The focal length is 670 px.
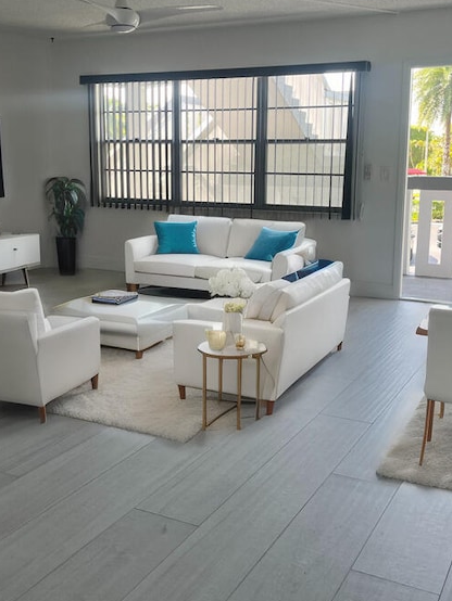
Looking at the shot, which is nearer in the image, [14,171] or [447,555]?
[447,555]

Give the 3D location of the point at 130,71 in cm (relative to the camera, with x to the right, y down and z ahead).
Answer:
(-119, -288, 832)

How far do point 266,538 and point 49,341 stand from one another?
176 cm

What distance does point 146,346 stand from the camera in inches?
205

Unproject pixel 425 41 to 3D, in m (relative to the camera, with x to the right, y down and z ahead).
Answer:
(2.01, -2.62, 6.71)

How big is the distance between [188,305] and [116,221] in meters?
4.00

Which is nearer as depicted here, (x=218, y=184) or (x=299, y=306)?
(x=299, y=306)

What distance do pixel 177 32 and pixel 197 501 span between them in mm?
6425

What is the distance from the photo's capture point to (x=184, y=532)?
2.83m

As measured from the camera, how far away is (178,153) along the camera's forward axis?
27.0ft

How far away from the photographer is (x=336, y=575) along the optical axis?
2.56 m

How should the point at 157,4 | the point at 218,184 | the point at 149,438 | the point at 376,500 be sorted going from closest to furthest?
the point at 376,500 → the point at 149,438 → the point at 157,4 → the point at 218,184

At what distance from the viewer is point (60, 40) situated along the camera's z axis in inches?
340

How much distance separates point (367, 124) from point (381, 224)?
1080 mm

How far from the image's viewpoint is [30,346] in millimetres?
3763

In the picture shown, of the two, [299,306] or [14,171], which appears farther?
[14,171]

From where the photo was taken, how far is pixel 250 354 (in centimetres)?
378

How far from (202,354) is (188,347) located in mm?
240

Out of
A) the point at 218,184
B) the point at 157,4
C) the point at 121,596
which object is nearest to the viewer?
the point at 121,596

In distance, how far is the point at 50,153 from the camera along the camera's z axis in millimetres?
8919

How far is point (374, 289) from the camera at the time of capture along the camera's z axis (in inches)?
293

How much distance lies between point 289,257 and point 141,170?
9.59 feet

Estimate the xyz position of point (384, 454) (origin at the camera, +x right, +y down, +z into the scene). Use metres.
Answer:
(0.83, 0.80, 3.57)
